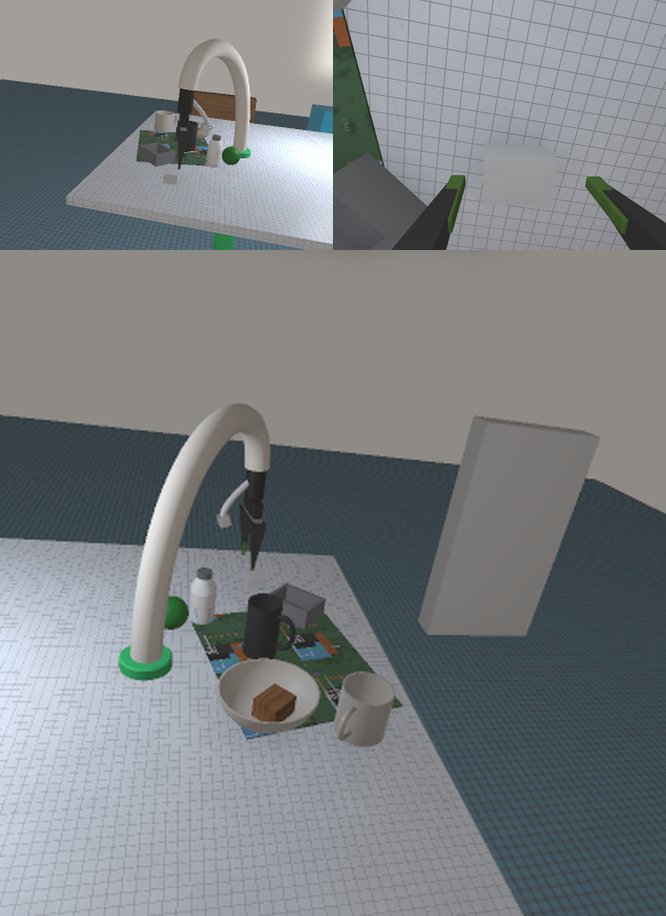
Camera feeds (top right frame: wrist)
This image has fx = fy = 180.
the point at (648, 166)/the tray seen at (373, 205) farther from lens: point at (648, 166)
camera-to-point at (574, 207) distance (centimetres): 18.8
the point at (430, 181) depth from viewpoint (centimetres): 17.8
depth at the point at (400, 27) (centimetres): 14.0
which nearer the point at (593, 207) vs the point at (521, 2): point at (521, 2)
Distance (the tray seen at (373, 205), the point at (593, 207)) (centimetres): 20.0
